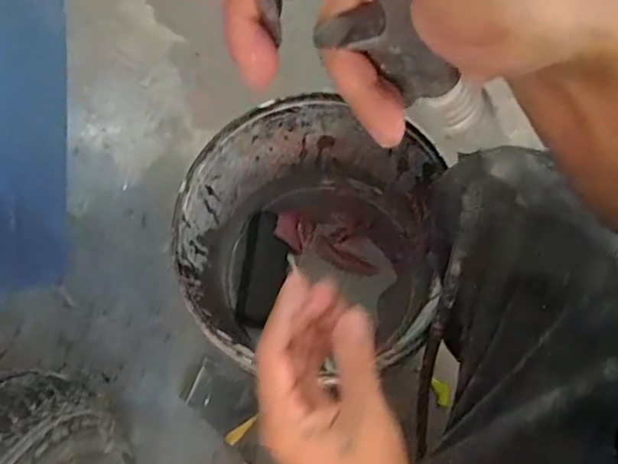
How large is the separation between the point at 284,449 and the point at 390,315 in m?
0.505

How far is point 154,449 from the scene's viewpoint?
93.4 centimetres

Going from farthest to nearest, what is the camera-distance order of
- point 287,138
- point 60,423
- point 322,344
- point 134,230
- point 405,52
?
point 134,230
point 287,138
point 60,423
point 322,344
point 405,52

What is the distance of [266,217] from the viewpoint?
2.597 ft

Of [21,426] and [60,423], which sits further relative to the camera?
[60,423]

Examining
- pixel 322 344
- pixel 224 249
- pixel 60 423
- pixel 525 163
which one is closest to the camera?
pixel 322 344

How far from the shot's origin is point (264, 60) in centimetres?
20.3

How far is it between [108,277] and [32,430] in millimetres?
467

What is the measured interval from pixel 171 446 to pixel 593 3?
92.4 centimetres

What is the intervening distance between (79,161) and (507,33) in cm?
92.0

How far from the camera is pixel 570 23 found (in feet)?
0.622

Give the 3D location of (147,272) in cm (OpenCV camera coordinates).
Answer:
(-26.4, 6.5, 92.5)

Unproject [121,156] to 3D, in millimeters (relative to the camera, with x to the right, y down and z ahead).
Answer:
(-316, -127, 960)

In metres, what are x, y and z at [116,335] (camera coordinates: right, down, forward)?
(-0.314, 0.169, 0.925)

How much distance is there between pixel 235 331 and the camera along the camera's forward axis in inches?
31.82

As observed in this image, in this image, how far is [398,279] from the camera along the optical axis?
31.68 inches

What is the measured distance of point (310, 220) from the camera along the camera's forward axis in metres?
0.806

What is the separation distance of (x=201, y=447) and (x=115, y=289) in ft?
0.995

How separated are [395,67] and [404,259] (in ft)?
1.953

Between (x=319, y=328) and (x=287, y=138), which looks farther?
(x=287, y=138)

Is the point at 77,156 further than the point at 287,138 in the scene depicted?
Yes

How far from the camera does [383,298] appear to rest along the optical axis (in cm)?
80.8

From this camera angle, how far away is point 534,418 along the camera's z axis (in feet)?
1.515
